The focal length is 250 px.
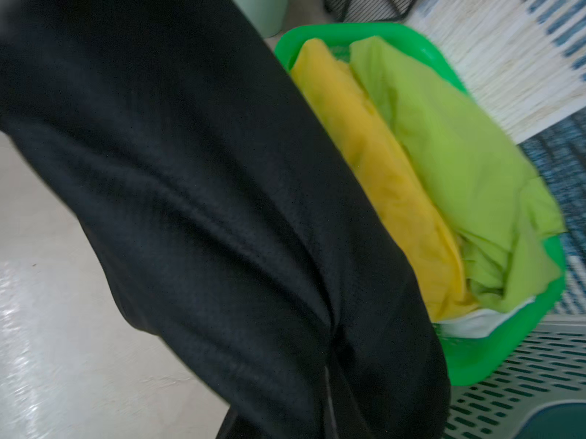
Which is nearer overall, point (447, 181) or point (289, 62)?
point (447, 181)

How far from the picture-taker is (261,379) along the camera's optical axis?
2.62 inches

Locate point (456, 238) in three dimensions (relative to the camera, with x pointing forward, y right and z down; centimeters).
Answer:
(25.0, 16.9, 1.8)

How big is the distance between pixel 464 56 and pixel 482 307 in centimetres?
31.0

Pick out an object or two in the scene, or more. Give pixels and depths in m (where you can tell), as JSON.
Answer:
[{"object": "yellow cloth", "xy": [369, 183]}, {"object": "lime-green cloth", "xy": [445, 153], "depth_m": 0.238}]

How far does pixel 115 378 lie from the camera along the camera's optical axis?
21.8 cm

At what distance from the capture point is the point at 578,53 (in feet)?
0.807

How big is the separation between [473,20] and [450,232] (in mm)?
271

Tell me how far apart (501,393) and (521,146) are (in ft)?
0.896

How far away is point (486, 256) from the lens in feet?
0.766

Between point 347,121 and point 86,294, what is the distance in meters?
0.287

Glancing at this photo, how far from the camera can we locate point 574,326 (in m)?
0.304

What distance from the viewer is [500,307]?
0.698ft

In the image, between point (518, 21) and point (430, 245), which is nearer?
point (430, 245)

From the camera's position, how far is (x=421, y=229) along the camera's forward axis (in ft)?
0.740

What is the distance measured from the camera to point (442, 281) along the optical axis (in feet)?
0.743

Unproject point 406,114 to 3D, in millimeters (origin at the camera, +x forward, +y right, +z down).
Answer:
(256, 120, -103)
